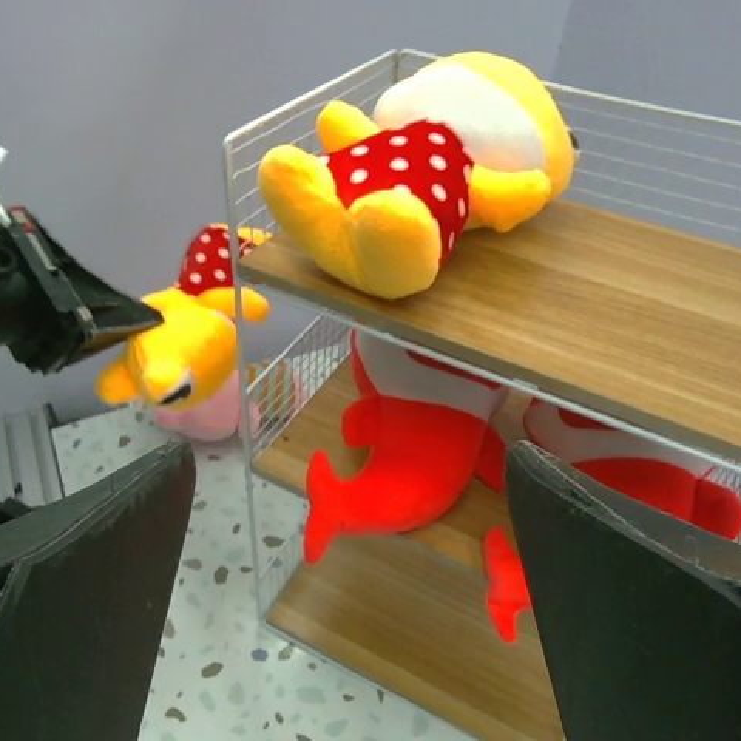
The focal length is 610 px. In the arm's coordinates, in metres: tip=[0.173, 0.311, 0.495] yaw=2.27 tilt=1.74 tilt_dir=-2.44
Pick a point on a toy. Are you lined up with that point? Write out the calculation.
Toy: at (468, 145)
Going straight down, the gripper lands at: (339, 586)
Offset right in the image ≈ 0.061 m
Offset up in the image ≈ 0.214 m
Image right, in the arm's axes = (cos(yaw), sin(yaw)) = (cos(2.27), sin(2.27)) = (-0.644, 0.765)
Image up, in the arm's axes = (-sin(yaw), cos(yaw)) = (-0.765, -0.644)
Move = offset right × image right + offset up × image up = 0.061 × (-0.644, 0.765) + 0.214 × (-0.765, -0.644) = (-0.203, -0.091) m
New position = tip + move = (0.173, 0.311) + (-0.203, -0.091) = (-0.030, 0.220) m
Distance to move = √((-0.203)² + (-0.091)²) = 0.222 m
Lined up (within 0.02 m)? 0.222 ≥ 0.02, so no
